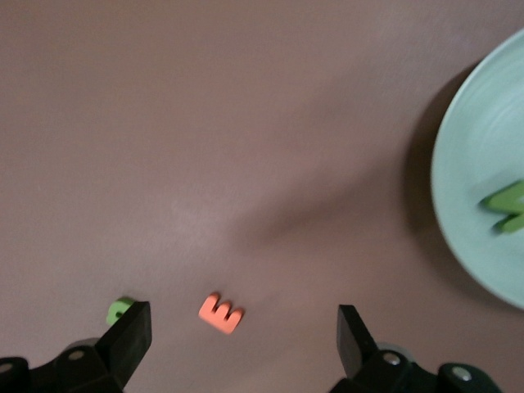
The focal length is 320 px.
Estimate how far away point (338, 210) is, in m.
0.244
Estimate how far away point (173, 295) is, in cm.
26.4
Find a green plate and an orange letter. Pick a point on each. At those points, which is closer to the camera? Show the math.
Green plate: at (474, 196), depth: about 22.8 cm
Orange letter: at (222, 313), depth: about 25.4 cm
Depths: 22.8 < 25.4
Answer: green plate
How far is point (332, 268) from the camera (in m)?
0.249
